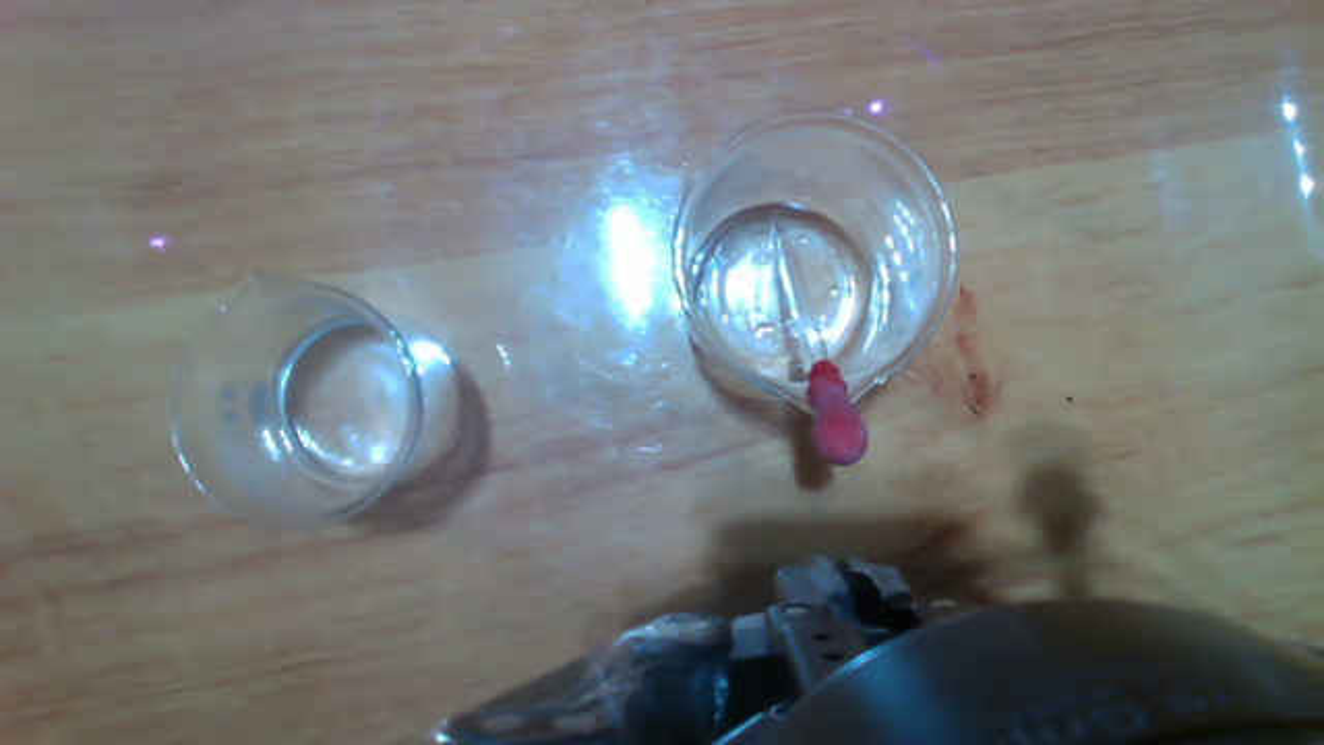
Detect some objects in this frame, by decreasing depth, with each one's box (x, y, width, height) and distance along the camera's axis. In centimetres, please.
1. clear glass beaker: [672, 114, 284, 298], 36.0 cm
2. clear glass beaker: [170, 275, 287, 253], 35.2 cm
3. dropper with red bulb: [772, 219, 97, 247], 23.8 cm

